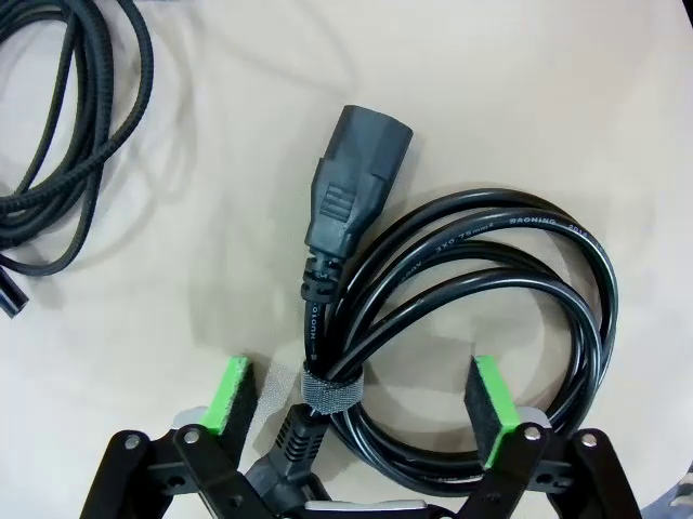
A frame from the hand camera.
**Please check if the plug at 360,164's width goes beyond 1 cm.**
yes

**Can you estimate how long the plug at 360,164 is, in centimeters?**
4.6

